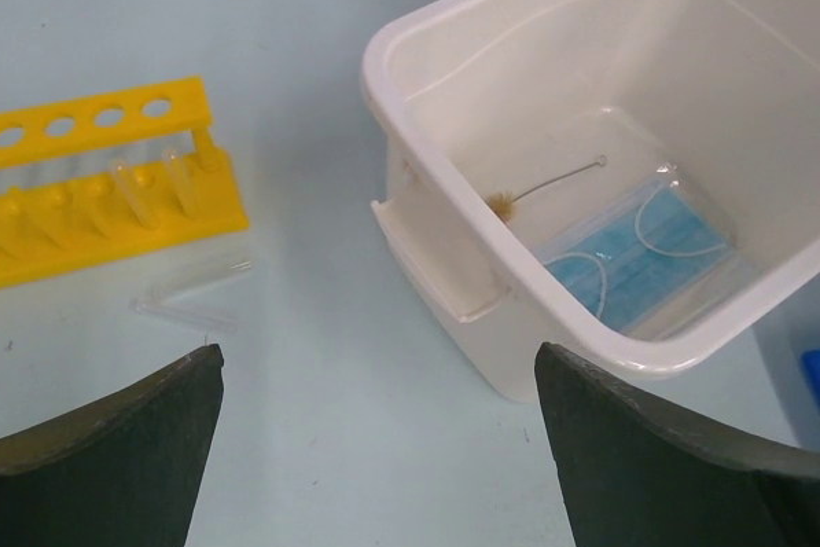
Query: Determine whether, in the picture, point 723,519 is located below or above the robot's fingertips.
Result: Below
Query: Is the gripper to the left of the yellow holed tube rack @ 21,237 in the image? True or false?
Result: False
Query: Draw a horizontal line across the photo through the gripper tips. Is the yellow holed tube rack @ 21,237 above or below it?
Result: Above
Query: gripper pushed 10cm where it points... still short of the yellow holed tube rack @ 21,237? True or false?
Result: True
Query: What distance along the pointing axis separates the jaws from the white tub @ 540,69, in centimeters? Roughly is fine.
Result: 31cm
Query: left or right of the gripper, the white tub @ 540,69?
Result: Right
